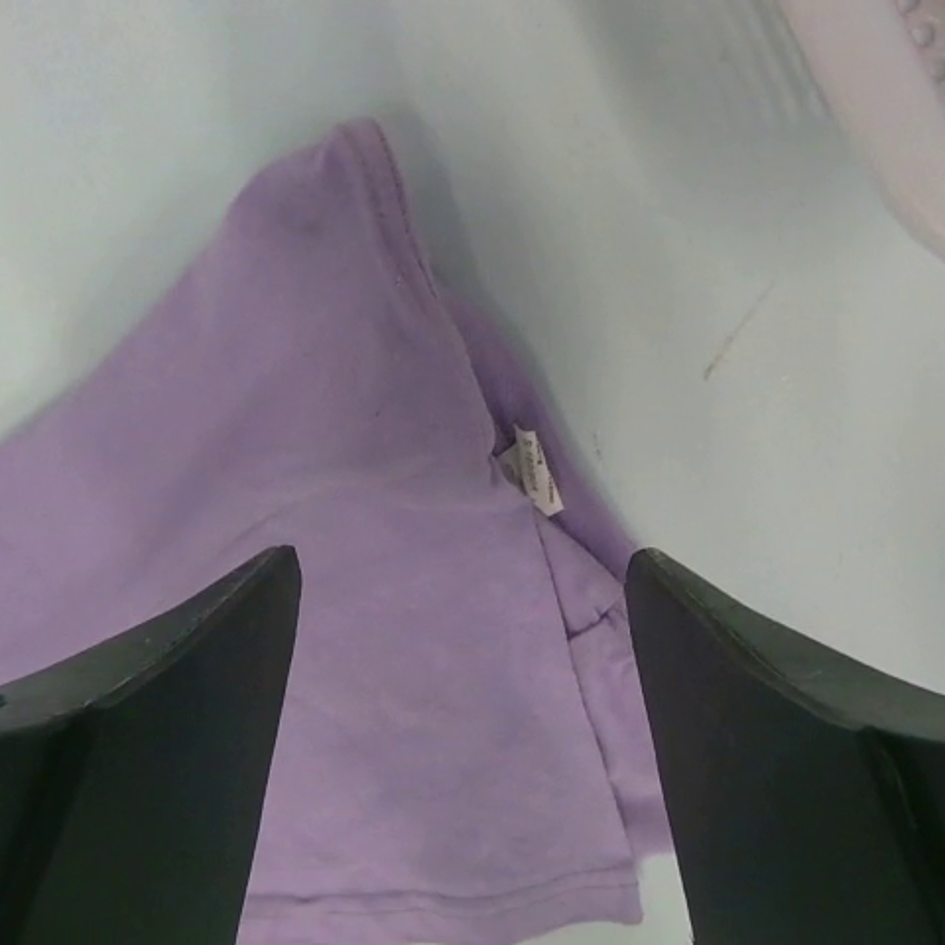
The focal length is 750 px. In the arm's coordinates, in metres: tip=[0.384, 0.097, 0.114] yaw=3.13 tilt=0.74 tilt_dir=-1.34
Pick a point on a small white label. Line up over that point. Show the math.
Small white label: at (526, 467)
Where the gripper would land: (522, 477)
Error right in the image ~ 0.002 m
Error up in the image ~ 0.003 m
Image right, in the arm's axes = (cos(yaw), sin(yaw)) = (cos(3.13), sin(3.13)) = (-1.000, 0.012)
Image up, in the arm's axes = (-sin(yaw), cos(yaw)) = (-0.012, -1.000)
Move = error right * image right + error up * image up = 0.002 * (-1.000, 0.012) + 0.003 * (-0.012, -1.000) = (-0.002, -0.003) m
New position = tip + move = (0.384, 0.097) + (-0.002, -0.003) = (0.382, 0.094) m
Distance to move = sqrt((-0.002)**2 + (-0.003)**2) = 0.004 m
Lined up before moving (within 0.02 m)? 0.004 < 0.02, so yes
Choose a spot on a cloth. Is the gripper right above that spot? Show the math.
Cloth: at (294, 402)
Where the gripper would land: (522, 477)
Error right in the image ~ -0.078 m
Error up in the image ~ 0.023 m
Image right, in the arm's axes = (cos(yaw), sin(yaw)) = (cos(3.13), sin(3.13)) = (-1.000, 0.012)
Image up, in the arm's axes = (-sin(yaw), cos(yaw)) = (-0.012, -1.000)
Move = error right * image right + error up * image up = -0.078 * (-1.000, 0.012) + 0.023 * (-0.012, -1.000) = (0.078, -0.024) m
New position = tip + move = (0.384, 0.097) + (0.078, -0.024) = (0.462, 0.073) m
Distance to move = sqrt(0.078**2 + (-0.024)**2) = 0.082 m
Lined up (within 0.02 m)? 0.082 >= 0.02, so no
